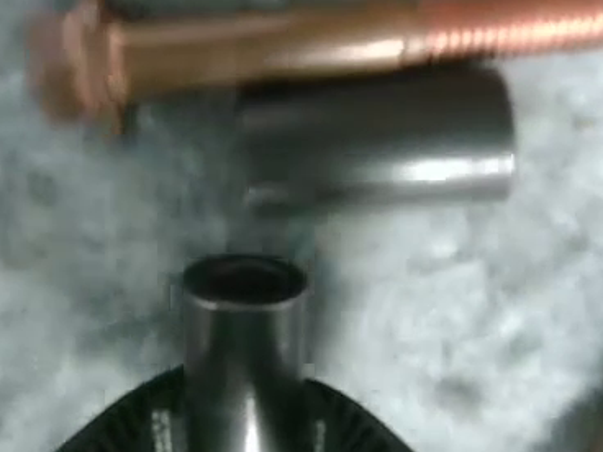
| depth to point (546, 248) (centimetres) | 11.6 |
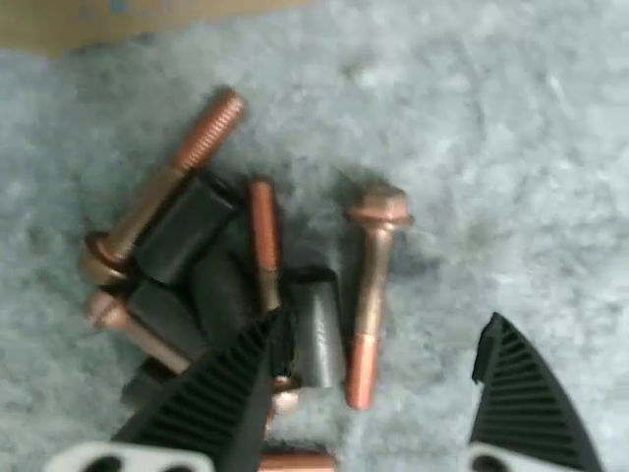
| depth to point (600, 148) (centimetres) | 12.7 |
